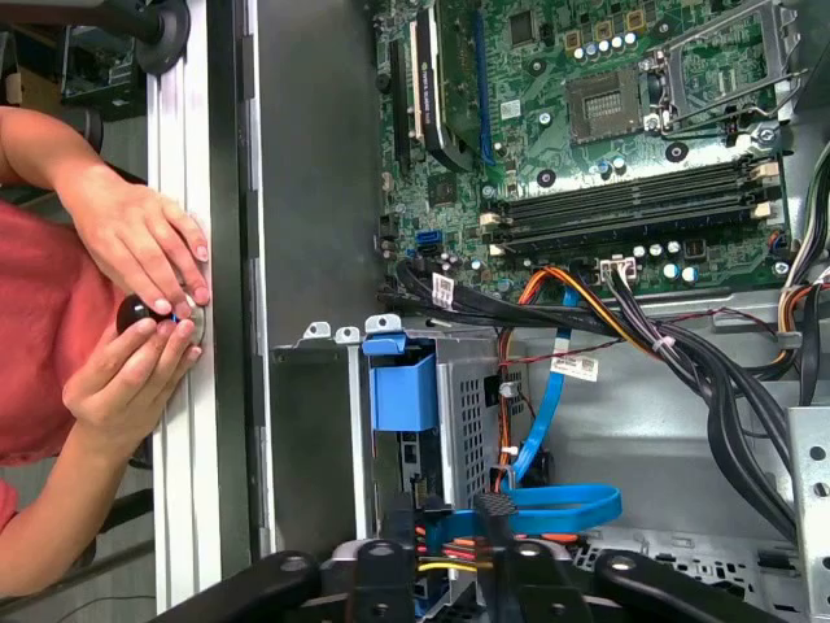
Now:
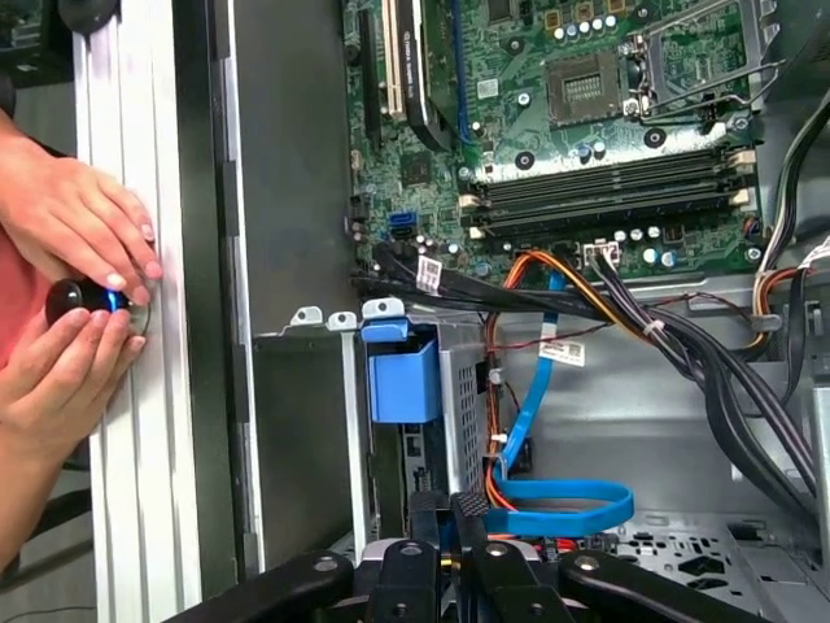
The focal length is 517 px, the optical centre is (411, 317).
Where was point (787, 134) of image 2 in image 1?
[819, 143]
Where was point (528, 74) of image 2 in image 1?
[550, 94]
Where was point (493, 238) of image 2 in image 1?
[514, 254]
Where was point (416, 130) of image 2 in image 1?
[434, 153]
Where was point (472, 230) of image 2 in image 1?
[492, 247]
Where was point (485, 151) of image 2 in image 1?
[508, 170]
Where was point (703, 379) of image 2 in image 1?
[710, 396]
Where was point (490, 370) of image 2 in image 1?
[502, 384]
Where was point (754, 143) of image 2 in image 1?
[781, 154]
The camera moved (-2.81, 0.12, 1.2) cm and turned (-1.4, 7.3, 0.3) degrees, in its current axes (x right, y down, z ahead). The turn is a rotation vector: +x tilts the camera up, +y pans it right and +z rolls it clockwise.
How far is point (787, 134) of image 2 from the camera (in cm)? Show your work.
Same point in image 1: (819, 143)
Lens distortion: small
Without the rotation = (819, 143) rotated by (1.4, -7.3, -0.3) degrees = (723, 142)
Disparity in x = 723 - 787 = -64 px
Pixels from centre = 723 - 411 = 312 px
Depth = (focal length · move right - pixels from centre · move ahead) / disparity = (517 · (-2.81) - 312 · 1.2) / (-64) = (-1452.77 - 374.4) / (-64) = -1827.17 / (-64) = 28.5 cm
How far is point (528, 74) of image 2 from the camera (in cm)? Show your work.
Same point in image 1: (550, 94)
Lens distortion: small
Without the rotation = (550, 94) rotated by (1.4, -7.3, -0.3) degrees = (481, 84)
Disparity in x = 481 - 528 = -47 px
Pixels from centre = 481 - 411 = 70 px
Depth = (focal length · move right - pixels from centre · move ahead) / disparity = (517 · (-2.81) - 70 · 1.2) / (-47) = (-1452.77 - 84) / (-47) = -1536.77 / (-47) = 32.7 cm
